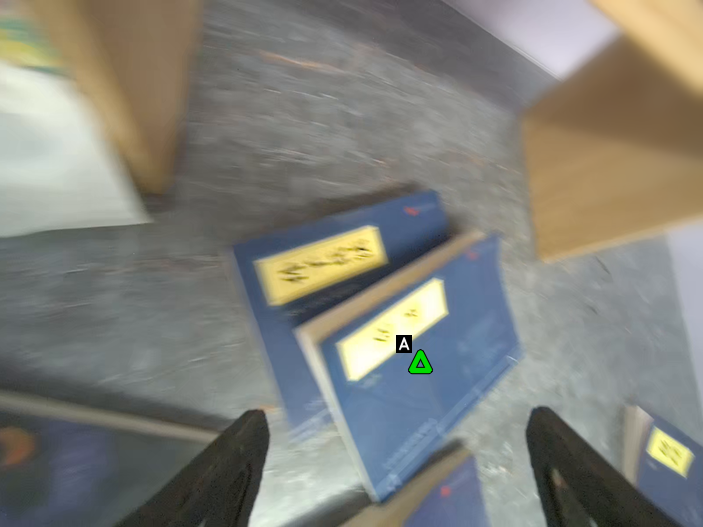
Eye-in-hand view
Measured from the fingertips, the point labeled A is 6 inches away.
